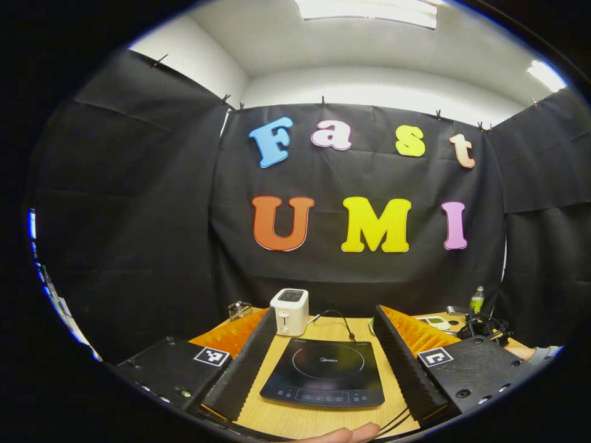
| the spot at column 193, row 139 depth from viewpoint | 81 cm |
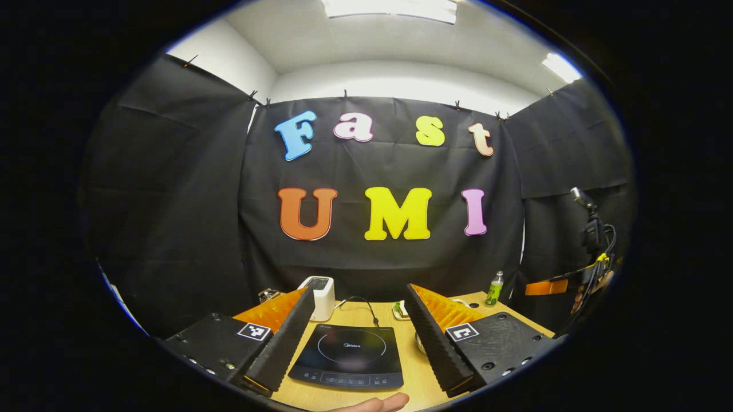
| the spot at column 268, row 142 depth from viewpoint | 88 cm |
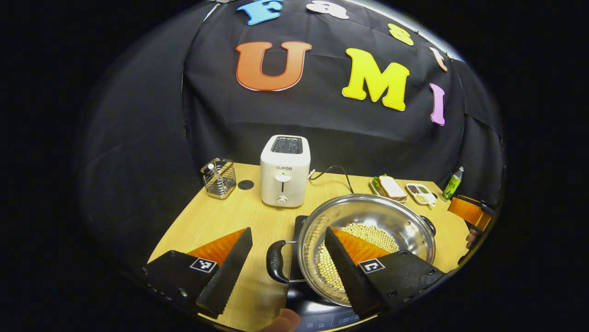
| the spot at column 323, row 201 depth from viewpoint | 42 cm |
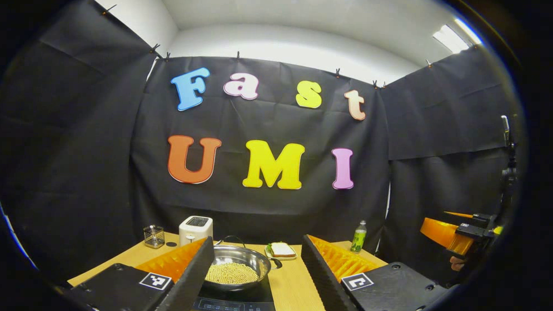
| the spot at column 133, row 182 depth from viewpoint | 75 cm |
